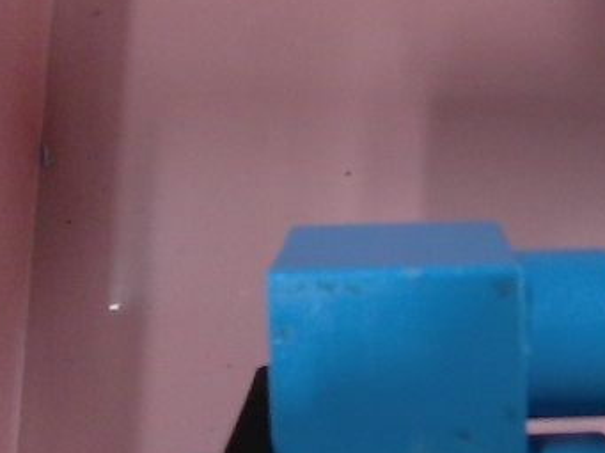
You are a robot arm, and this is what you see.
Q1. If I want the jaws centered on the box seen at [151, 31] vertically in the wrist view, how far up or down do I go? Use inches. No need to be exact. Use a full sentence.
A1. Viewed through the wrist-mounted camera, the box is displaced vertically from the gripper's boresight by 3 inches up.

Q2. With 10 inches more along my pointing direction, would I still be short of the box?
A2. Nope.

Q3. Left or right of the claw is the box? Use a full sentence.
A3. With the gripper as reference, the box sits to the left.

